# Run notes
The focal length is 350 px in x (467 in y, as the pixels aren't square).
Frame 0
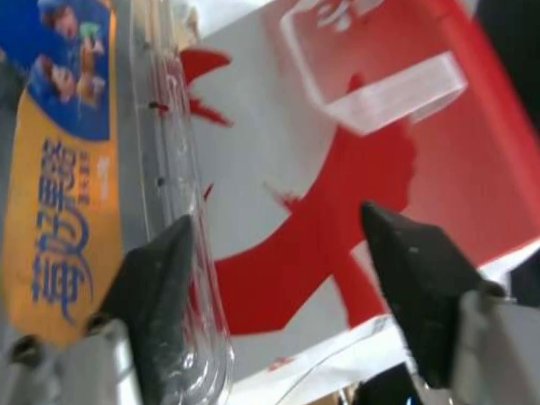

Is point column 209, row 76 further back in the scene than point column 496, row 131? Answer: yes
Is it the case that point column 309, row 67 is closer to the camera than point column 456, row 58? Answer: no
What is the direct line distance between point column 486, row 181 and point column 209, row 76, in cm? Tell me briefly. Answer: ~26 cm
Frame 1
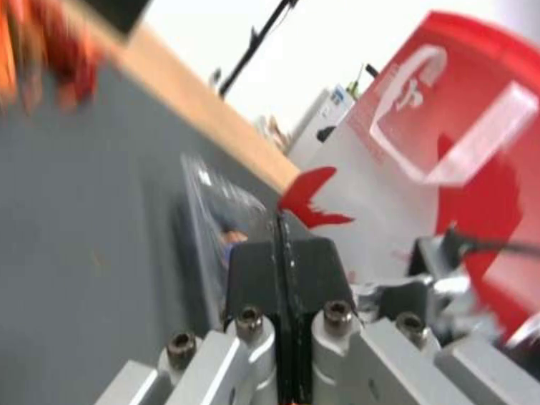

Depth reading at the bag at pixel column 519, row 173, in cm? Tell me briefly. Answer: 30 cm from the camera.
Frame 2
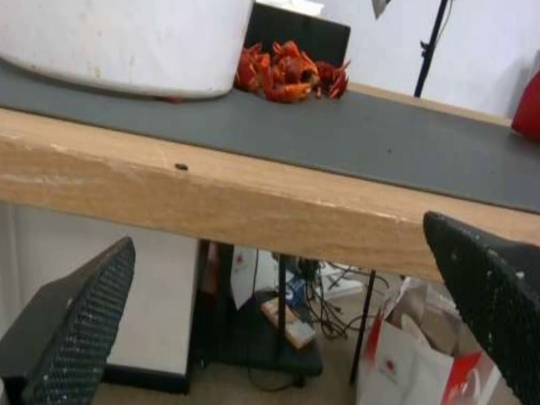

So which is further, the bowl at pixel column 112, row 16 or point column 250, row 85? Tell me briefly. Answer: point column 250, row 85
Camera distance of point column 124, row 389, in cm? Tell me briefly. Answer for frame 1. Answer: About 8 cm.
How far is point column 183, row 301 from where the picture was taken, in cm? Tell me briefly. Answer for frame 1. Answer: 21 cm, roughly.
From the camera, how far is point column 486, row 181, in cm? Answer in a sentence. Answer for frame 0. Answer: Its depth is about 25 cm.
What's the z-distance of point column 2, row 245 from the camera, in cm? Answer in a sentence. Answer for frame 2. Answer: Point column 2, row 245 sits about 80 cm away.
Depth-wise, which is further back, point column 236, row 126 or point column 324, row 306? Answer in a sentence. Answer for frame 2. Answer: Point column 324, row 306 sits farther back.
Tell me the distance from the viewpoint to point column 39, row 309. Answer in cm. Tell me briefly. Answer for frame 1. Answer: 13 cm from the camera.
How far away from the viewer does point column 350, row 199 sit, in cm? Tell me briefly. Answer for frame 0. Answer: Looks like 27 cm.
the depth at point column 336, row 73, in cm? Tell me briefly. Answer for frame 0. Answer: Roughly 31 cm.
